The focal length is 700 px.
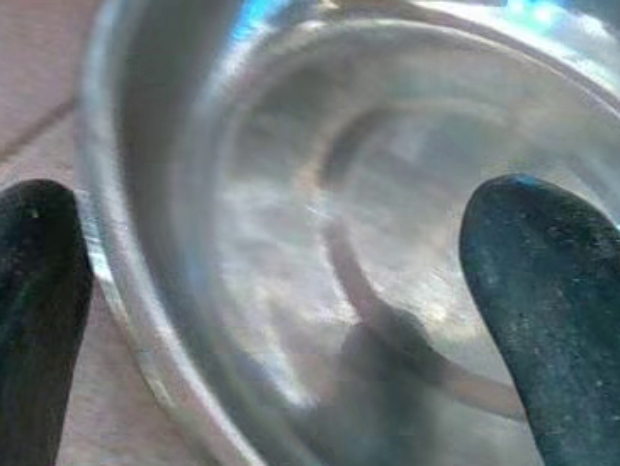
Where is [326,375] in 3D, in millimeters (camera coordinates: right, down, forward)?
(3, 25, 124)

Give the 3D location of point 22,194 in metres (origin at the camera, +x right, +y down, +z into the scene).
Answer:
(-0.040, -0.005, 0.090)

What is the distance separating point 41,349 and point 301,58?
4.12 inches

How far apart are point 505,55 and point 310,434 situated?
117 millimetres

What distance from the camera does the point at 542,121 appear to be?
182mm

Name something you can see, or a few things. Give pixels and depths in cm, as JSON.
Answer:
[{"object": "dish", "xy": [423, 208], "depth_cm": 15.5}]

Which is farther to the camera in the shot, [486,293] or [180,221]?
[180,221]

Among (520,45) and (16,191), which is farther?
(520,45)

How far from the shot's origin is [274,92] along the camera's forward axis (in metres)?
0.152

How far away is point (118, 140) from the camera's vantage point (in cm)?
9.5

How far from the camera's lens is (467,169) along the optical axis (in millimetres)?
166

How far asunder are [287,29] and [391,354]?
78mm

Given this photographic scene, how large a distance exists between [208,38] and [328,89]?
0.034 m

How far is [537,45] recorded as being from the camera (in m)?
0.187

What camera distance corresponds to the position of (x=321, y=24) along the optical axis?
0.164m

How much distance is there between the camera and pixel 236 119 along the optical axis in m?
0.144

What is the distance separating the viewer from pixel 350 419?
0.121 m

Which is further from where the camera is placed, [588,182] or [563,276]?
[588,182]
